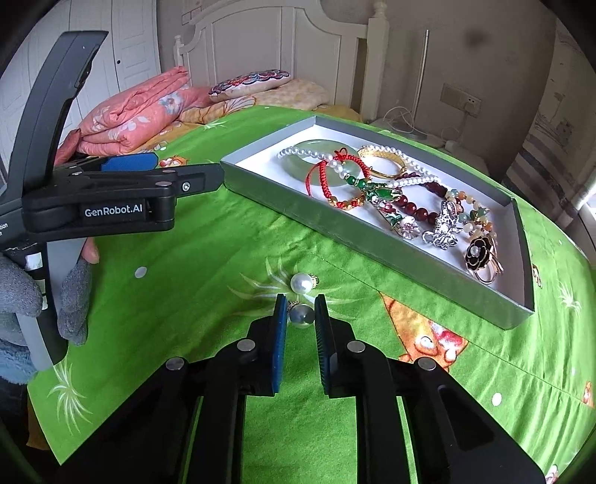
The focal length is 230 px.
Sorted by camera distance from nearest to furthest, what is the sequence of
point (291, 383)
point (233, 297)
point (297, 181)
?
point (291, 383), point (233, 297), point (297, 181)

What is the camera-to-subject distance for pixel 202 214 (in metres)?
0.192

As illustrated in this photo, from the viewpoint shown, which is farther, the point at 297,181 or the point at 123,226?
the point at 297,181

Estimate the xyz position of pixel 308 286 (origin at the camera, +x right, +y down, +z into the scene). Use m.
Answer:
(0.006, 0.025, 0.138)

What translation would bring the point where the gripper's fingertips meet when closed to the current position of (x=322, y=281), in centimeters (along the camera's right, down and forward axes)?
(1.4, -1.3, 2.0)

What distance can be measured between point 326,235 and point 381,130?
10.62 inches

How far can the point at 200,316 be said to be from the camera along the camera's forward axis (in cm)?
13.0

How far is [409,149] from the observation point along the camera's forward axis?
0.241 metres

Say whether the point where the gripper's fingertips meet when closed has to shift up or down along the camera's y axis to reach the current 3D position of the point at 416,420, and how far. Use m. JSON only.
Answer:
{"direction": "down", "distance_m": 0.019}

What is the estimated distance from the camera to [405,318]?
0.429 feet

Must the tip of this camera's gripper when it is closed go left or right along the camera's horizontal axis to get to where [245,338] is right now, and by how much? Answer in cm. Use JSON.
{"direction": "left", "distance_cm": 2.1}

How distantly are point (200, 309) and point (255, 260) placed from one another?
0.168 feet

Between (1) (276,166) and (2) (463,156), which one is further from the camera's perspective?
(2) (463,156)

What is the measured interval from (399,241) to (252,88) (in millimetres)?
900

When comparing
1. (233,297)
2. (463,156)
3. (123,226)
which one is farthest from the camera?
(463,156)

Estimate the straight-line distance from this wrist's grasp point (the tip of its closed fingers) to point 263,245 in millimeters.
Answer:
61

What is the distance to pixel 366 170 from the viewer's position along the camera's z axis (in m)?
0.206

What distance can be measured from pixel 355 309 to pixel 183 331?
0.108 m

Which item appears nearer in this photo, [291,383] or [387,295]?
[291,383]

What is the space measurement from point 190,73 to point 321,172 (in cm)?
180.6

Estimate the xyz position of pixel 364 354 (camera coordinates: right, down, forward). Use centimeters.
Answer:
(2.2, 3.7, 7.1)

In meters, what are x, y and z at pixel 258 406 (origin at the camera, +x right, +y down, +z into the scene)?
(-0.021, 0.083, 0.097)

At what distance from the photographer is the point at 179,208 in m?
0.198

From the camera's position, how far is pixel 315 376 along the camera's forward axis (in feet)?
0.360

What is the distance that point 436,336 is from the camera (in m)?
0.121

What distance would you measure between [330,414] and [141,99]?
1154mm

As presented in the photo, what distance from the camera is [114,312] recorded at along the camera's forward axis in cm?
12.4
